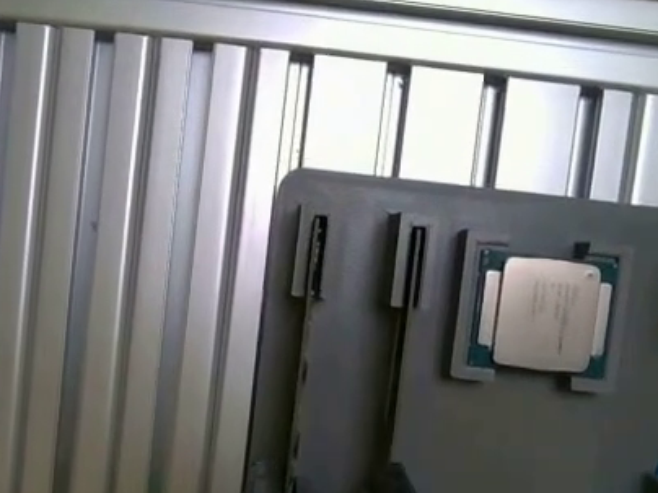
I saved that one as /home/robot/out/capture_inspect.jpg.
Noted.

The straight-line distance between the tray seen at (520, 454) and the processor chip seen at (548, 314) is 5.9 cm.
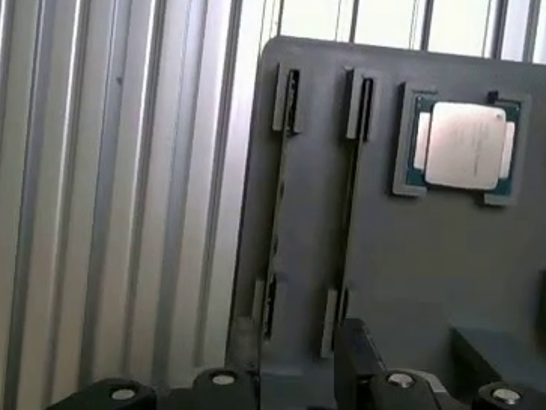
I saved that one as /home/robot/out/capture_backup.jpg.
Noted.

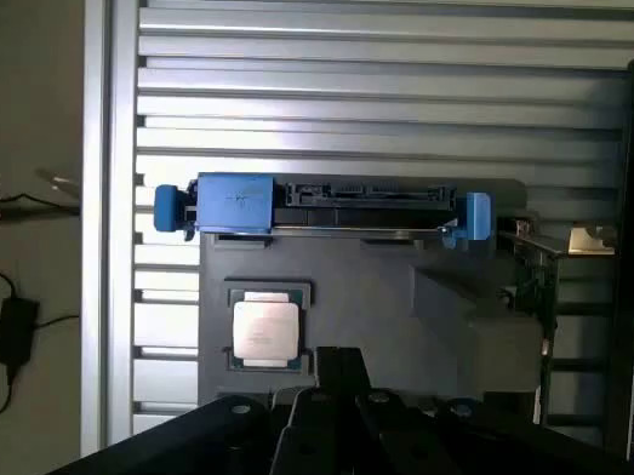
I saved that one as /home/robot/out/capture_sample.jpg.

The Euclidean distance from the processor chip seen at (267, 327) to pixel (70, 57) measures 114.9 cm.
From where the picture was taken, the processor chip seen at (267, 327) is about 30.7 cm away.
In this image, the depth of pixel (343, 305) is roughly 32.0 cm.
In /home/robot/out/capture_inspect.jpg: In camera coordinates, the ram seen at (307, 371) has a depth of 25.1 cm.
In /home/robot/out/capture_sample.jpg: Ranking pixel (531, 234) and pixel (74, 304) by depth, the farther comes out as pixel (74, 304).
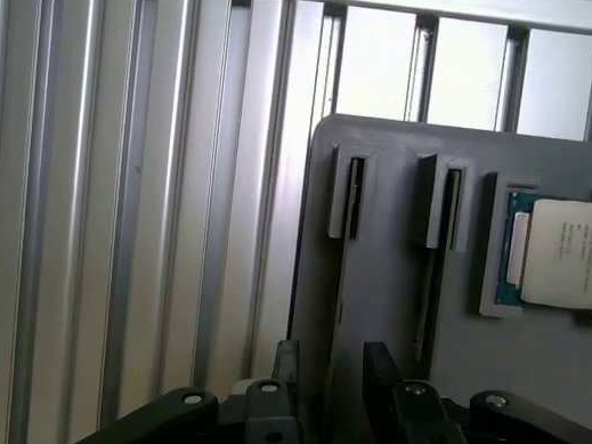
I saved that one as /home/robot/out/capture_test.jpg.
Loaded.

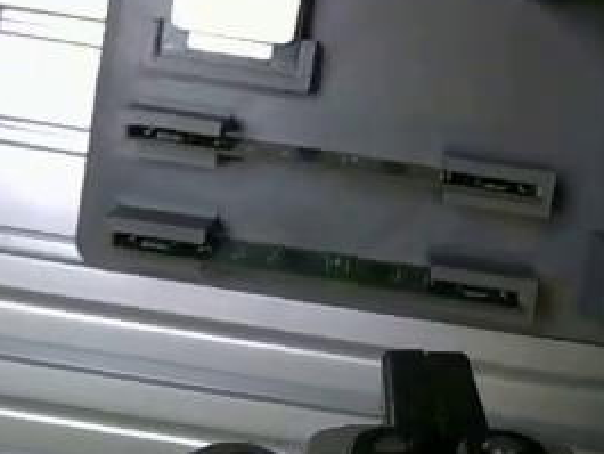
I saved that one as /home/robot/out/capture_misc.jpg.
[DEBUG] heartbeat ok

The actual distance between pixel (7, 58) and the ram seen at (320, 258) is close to 13.4 cm.
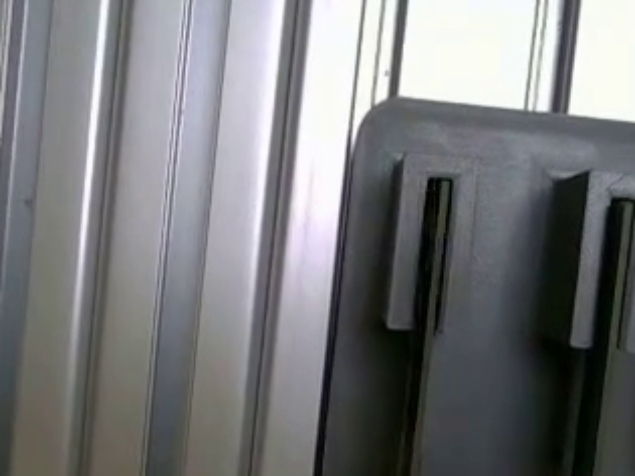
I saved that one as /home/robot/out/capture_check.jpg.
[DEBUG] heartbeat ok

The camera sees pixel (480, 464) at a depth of 17.5 cm.
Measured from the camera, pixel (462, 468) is 17.5 cm away.
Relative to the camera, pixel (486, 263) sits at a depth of 17.8 cm.
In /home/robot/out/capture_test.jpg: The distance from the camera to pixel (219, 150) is 19.6 cm.
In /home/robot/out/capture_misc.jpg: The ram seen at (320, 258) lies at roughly 31.9 cm from the camera.
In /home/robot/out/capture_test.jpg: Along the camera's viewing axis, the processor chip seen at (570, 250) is 17.5 cm out.
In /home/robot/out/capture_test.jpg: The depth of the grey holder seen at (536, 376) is 19.0 cm.
